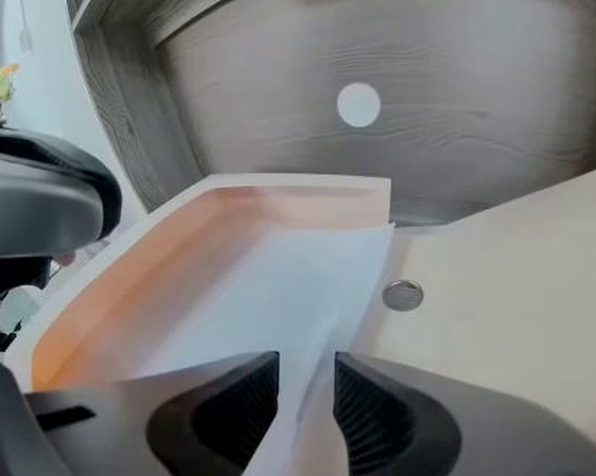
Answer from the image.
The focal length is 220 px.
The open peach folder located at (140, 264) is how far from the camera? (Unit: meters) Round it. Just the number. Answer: 0.18
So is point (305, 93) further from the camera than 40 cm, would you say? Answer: no
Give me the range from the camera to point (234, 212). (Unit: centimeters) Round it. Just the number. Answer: 25
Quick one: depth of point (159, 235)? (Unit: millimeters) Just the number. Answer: 193
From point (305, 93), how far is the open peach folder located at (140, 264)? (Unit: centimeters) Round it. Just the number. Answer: 26
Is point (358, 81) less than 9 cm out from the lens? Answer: no
